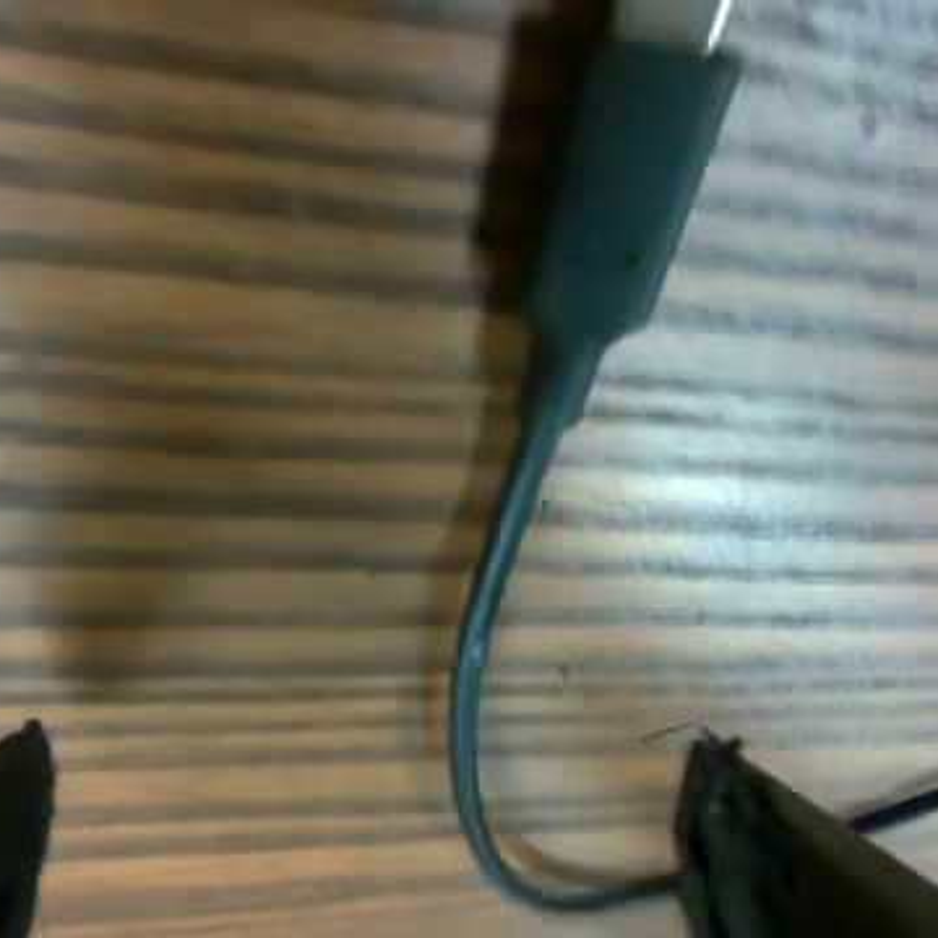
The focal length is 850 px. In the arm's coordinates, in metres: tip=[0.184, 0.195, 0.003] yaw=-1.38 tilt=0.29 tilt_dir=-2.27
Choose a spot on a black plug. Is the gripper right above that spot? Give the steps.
Black plug: pixel (637, 157)
Spot straight below the gripper: (342, 665)
Error right in the image ≈ 0.024 m
Error up in the image ≈ 0.065 m
Image right, in the arm's axes = (cos(yaw), sin(yaw)) = (cos(-1.38), sin(-1.38)) = (0.190, -0.982)
Image up, in the arm's axes = (-sin(yaw), cos(yaw)) = (0.982, 0.190)
Move = error right × image right + error up × image up = 0.024 × (0.190, -0.982) + 0.065 × (0.982, 0.190) = (0.068, -0.011) m
Goal = tip + move = (0.184, 0.195) + (0.068, -0.011) = (0.252, 0.184) m
Distance to move = √(0.068² + (-0.011)²) = 0.069 m
Lined up (within 0.02 m)? 0.069 ≥ 0.02, so no
